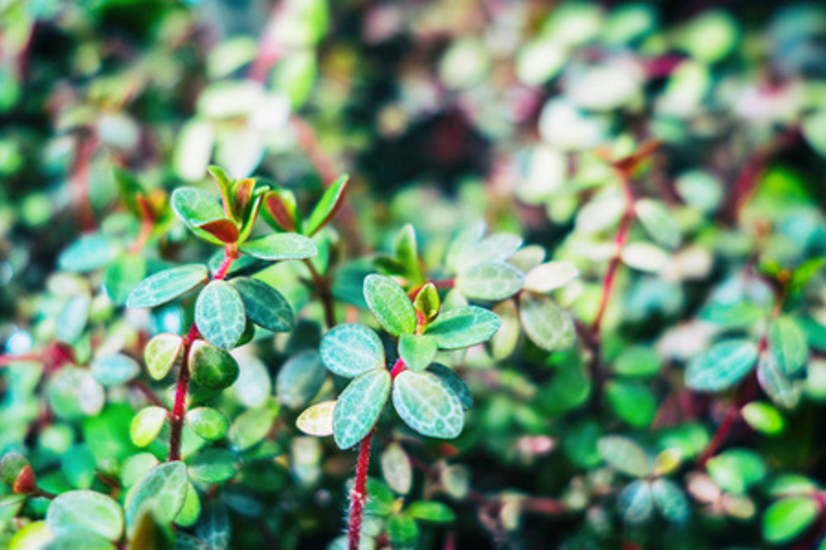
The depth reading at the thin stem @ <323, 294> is 20 centimeters.
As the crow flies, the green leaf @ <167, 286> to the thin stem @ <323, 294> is 4 centimeters.
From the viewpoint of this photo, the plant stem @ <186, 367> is 17 centimeters away.
